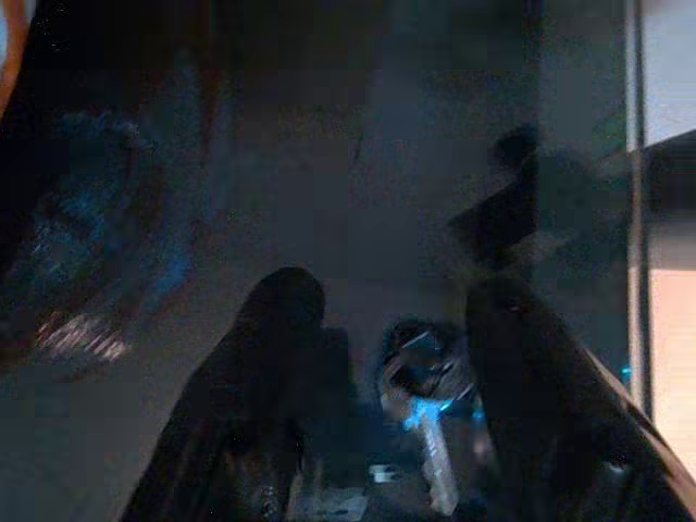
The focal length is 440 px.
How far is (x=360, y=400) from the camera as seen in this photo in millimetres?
139

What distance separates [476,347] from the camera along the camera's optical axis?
3.29 inches

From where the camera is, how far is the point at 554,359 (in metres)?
0.073

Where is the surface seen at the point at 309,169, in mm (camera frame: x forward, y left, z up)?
(157, 15, 32)

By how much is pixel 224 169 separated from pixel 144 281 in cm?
4.7

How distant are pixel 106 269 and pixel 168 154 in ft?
0.145

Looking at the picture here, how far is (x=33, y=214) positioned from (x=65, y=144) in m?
0.026

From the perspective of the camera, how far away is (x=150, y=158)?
0.504ft

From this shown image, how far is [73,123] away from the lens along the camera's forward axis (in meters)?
0.149

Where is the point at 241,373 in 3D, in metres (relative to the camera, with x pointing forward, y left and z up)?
(0.067, 0.016, -0.017)

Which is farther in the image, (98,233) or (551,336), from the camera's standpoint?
(98,233)

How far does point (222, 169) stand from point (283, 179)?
22mm

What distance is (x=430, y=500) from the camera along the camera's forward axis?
143 mm

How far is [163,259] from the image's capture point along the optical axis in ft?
0.487

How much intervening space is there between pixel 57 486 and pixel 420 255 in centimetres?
13.1

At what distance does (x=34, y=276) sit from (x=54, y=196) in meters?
0.027

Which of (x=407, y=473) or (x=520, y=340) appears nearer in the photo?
(x=520, y=340)

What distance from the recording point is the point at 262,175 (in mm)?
156

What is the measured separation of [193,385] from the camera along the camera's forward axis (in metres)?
0.064

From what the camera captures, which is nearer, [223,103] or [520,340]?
[520,340]

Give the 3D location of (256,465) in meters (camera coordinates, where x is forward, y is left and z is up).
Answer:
(0.060, 0.013, -0.028)
